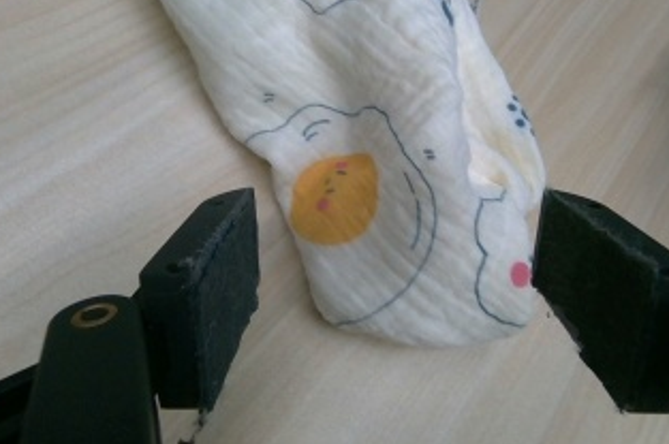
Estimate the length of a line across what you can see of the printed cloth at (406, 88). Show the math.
Actual size ≈ 9.7 cm
Opposite edges: (267, 162), (486, 46)
Size in the image = sqrt((486 - 267)^2 + (162 - 46)^2) = 248 px
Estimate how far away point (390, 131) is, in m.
0.143
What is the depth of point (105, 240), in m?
0.144
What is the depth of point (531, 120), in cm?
23.1
